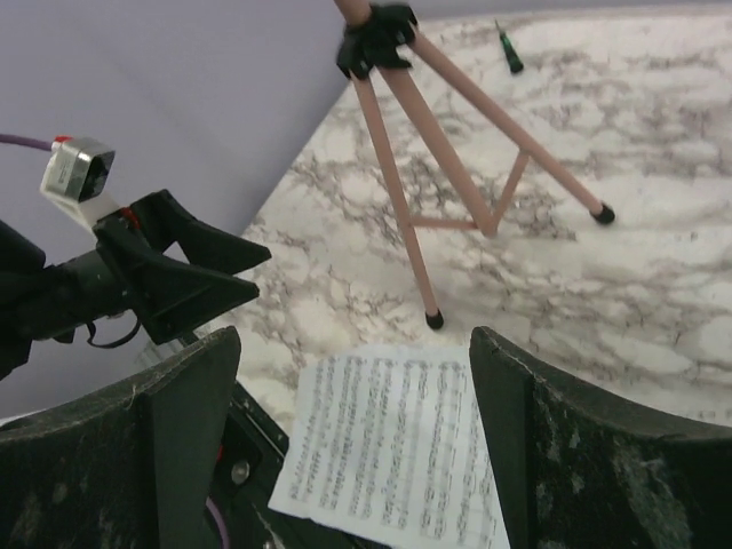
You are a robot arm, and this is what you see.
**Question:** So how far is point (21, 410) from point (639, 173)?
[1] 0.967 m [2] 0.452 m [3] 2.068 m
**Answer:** [1] 0.967 m

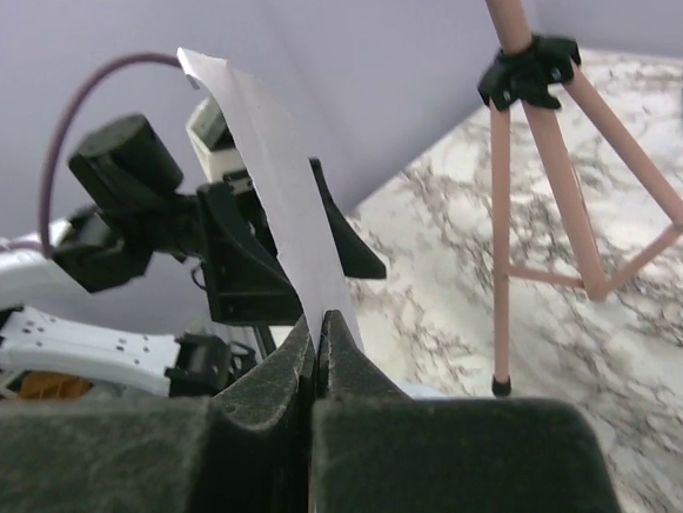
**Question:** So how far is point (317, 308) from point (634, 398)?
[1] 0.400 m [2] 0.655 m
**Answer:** [1] 0.400 m

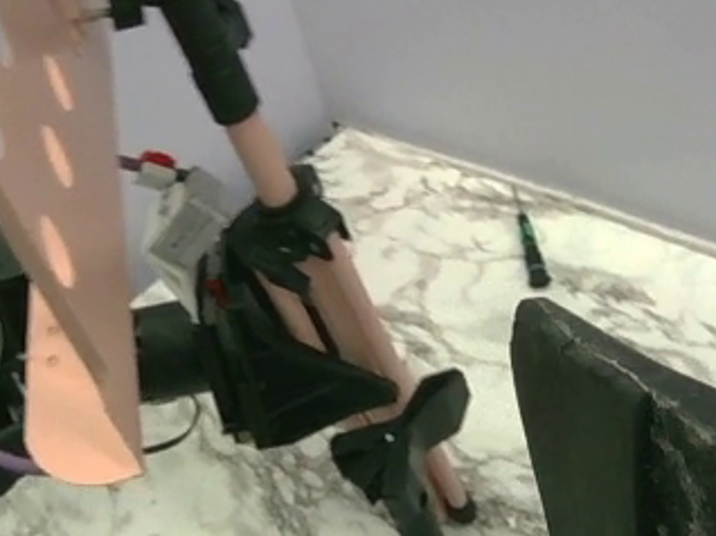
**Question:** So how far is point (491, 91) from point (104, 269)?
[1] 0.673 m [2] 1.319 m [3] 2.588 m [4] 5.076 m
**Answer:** [1] 0.673 m

